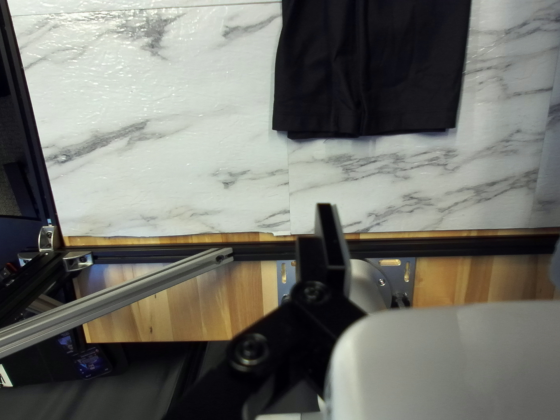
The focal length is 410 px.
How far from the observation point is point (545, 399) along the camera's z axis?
62 millimetres

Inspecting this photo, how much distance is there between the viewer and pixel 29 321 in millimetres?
409

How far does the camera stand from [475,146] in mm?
498

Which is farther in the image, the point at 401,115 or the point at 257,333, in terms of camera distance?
the point at 401,115

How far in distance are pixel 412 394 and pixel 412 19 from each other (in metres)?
0.466

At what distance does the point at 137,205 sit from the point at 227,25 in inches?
9.81

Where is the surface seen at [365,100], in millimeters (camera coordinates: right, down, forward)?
(96, -123, 463)

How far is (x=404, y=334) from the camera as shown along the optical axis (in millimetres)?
74

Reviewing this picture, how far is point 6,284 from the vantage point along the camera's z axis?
46.6cm

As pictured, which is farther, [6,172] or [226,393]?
[6,172]

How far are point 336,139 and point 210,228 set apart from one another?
0.656 ft

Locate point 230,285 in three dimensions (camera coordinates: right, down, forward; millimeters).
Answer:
(-70, 106, 575)

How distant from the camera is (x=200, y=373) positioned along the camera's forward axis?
3.507 feet

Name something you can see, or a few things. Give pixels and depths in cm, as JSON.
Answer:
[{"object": "silver rail", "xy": [94, 303], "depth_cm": 43.6}]

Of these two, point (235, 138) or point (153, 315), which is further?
point (153, 315)

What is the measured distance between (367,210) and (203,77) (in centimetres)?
26.0

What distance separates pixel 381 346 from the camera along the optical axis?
2.86 inches

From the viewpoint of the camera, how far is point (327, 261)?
11.4 cm
